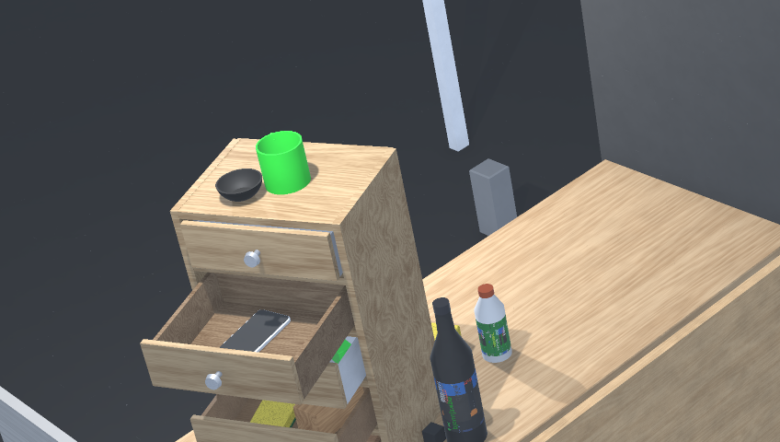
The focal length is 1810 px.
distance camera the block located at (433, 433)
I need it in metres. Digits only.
3.30
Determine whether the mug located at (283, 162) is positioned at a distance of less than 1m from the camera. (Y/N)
N
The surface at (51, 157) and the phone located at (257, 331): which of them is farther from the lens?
surface at (51, 157)
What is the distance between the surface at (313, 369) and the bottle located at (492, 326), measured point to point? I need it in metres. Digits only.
0.59
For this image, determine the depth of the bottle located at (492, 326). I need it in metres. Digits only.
3.45
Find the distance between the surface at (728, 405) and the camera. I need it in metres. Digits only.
3.24
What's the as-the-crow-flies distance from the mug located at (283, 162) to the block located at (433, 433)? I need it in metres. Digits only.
0.61
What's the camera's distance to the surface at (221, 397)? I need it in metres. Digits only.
3.23
